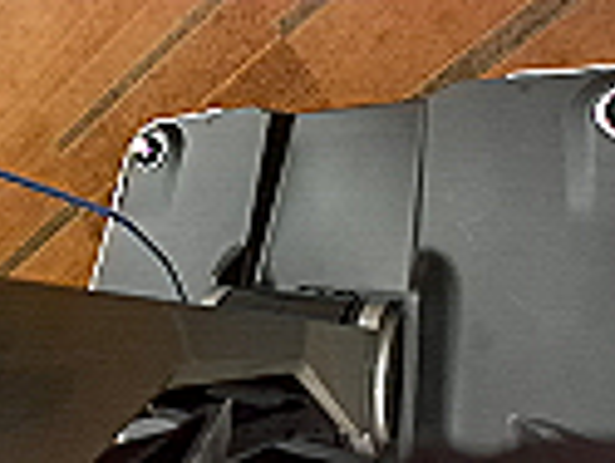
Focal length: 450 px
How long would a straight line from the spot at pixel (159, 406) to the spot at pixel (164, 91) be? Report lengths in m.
Around 0.827 meters.
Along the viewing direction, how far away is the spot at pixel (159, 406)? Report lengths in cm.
Around 29.5 centimeters.
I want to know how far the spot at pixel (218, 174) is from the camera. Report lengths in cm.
Around 54.2 centimeters.
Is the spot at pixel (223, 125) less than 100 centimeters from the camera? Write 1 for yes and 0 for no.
1
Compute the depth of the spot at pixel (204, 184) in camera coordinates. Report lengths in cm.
Around 54.7 centimeters.
